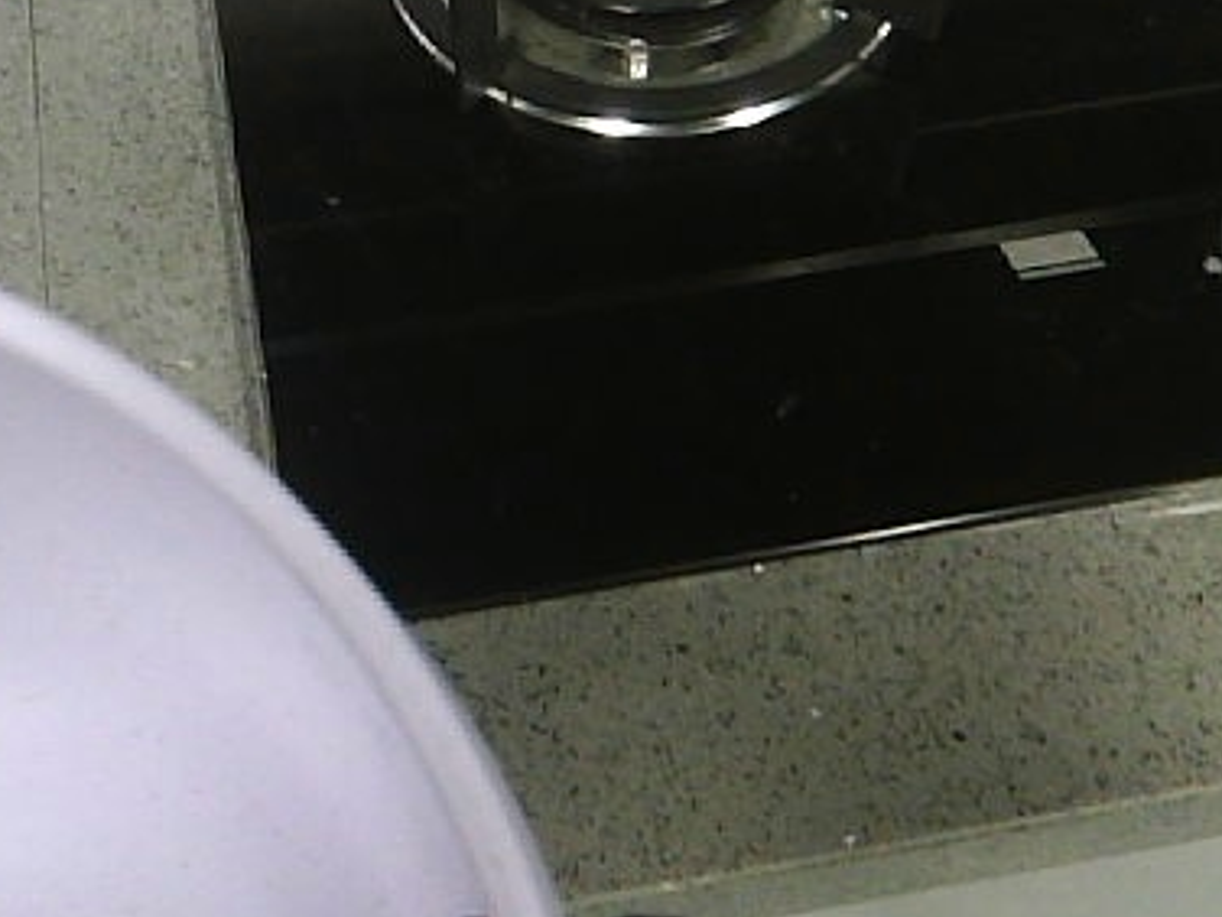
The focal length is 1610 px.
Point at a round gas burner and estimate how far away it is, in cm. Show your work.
Position in the image: (612, 21)
Edge pixels: (407, 21), (885, 21)
Apparent size = 885 - 407 = 478 px
Actual size ≈ 15.3 cm
Distance from the camera = focal length · actual size / apparent size = 1610 · 15.3 / 478 = 51.5 cm
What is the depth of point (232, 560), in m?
0.136
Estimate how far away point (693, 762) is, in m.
0.408
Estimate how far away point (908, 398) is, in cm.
45.5
